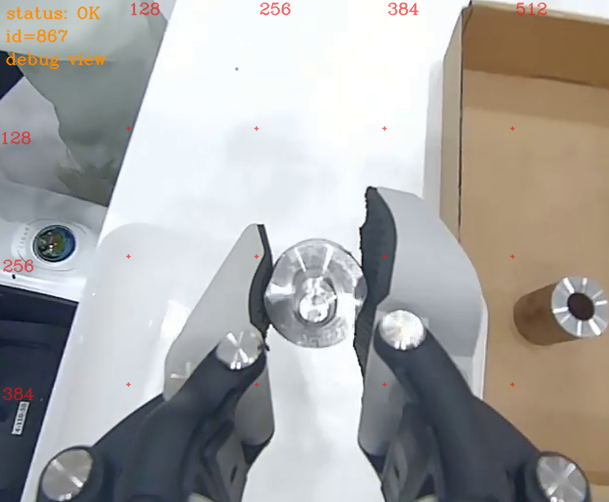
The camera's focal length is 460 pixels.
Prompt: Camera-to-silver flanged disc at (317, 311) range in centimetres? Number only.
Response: 11.1

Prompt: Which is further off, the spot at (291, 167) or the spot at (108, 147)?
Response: spot at (108, 147)

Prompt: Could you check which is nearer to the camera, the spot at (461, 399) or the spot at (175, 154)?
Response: spot at (461, 399)

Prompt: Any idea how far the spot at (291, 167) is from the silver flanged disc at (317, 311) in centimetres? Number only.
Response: 25.5

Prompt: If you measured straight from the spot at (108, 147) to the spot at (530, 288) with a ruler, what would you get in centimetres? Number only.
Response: 60.1

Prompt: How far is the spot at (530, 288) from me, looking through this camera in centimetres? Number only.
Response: 32.1

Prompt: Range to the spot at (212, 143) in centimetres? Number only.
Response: 35.9

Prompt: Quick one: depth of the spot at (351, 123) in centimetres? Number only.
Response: 36.4

